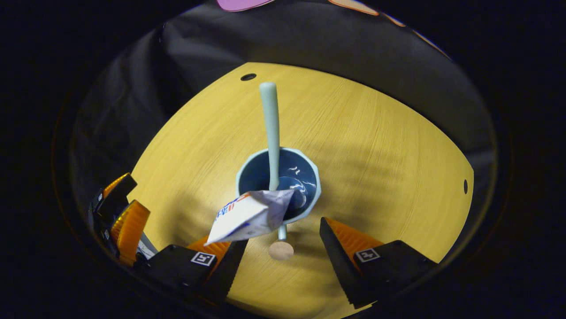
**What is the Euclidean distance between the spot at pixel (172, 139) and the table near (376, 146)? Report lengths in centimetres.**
52.1 cm

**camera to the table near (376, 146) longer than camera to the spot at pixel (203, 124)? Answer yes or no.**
No

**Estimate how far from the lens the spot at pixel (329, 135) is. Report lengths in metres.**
0.260 m

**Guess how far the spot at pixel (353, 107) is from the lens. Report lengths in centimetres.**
28.7 cm

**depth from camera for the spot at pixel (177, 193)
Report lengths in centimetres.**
24.4 cm

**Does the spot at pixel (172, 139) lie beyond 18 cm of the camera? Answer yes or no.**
Yes

